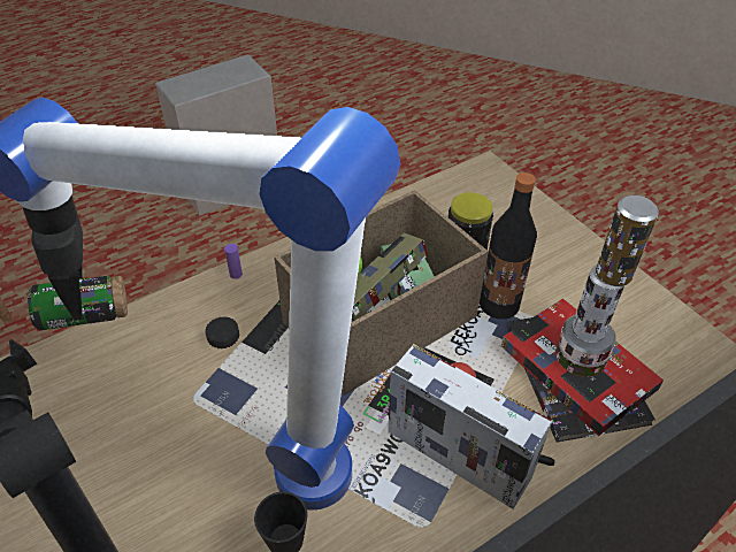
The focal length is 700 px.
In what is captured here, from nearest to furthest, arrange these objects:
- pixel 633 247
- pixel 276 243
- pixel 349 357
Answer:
pixel 633 247 → pixel 349 357 → pixel 276 243

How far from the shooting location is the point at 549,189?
8.613 feet

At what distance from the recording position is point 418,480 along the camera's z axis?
1081 mm

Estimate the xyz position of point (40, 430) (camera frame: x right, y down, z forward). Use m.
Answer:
(-0.329, 0.156, 0.706)

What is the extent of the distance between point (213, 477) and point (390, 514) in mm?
278

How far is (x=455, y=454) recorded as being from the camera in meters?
1.051

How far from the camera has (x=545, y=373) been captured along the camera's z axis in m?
1.164

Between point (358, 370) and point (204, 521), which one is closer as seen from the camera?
point (204, 521)

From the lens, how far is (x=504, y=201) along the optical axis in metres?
1.535

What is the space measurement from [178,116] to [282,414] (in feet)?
4.465

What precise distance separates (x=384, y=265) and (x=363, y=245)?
99 millimetres

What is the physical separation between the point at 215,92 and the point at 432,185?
993 millimetres

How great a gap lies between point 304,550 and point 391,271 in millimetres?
462

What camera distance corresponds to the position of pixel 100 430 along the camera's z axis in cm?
113.9

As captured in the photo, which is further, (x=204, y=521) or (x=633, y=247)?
(x=204, y=521)

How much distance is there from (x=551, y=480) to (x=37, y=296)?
823mm

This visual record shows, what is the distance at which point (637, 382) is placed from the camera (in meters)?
1.151

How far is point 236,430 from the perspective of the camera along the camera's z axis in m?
1.140

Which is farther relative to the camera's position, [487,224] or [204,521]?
[487,224]

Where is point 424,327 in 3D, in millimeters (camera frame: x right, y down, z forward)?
(98, 88, 1212)

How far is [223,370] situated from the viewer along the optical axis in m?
1.221

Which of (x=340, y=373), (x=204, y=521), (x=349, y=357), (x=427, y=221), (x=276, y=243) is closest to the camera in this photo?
(x=340, y=373)

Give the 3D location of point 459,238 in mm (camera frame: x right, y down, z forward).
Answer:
(160, -65, 1227)
